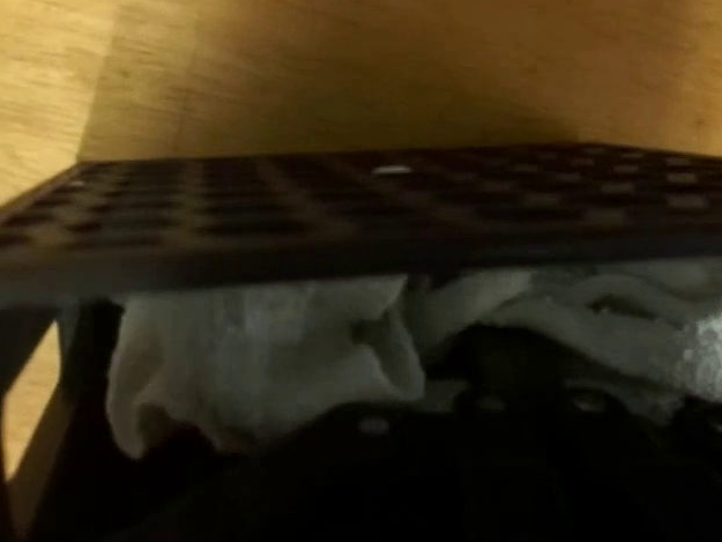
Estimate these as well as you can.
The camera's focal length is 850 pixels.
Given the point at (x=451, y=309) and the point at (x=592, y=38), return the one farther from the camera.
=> point at (x=592, y=38)
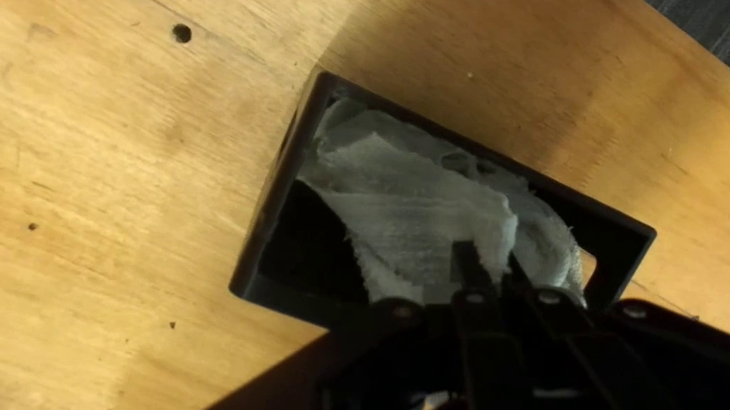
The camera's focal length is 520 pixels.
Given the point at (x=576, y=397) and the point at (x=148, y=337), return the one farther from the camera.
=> point at (x=148, y=337)
